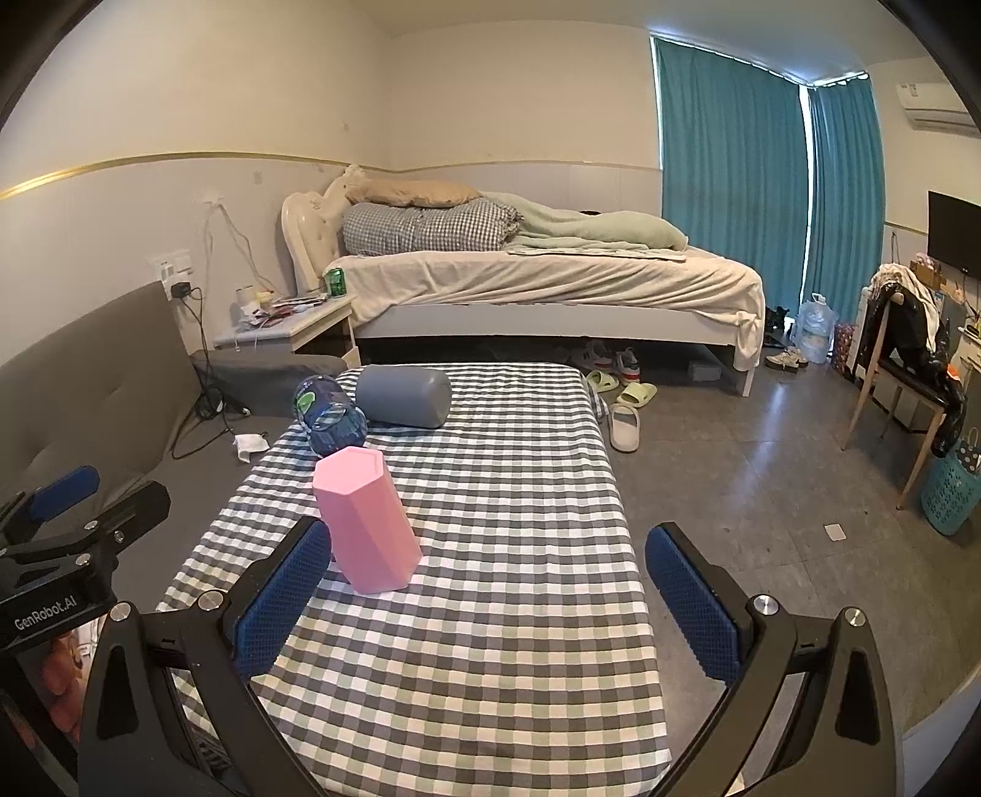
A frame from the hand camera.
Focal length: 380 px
Q: If they were exactly equal in size, which would fill less of the frame: the pink hexagonal cup or the grey cylinder at (390, 394)?
A: the grey cylinder
Q: Suppose a person claims the grey cylinder at (390, 394) is farther from the lens than the pink hexagonal cup. Is that person wrong or right?
A: right
